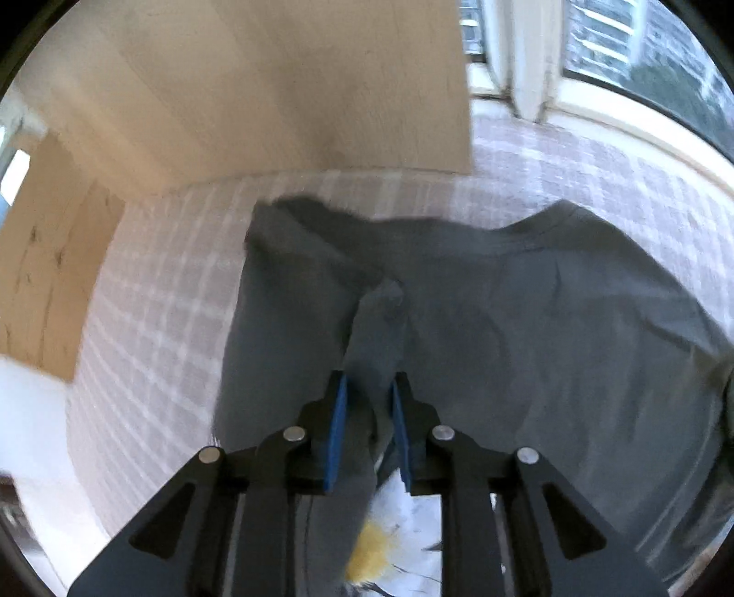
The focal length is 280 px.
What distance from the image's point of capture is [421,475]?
68mm

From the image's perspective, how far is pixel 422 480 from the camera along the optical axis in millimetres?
67

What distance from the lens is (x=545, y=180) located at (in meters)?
0.22
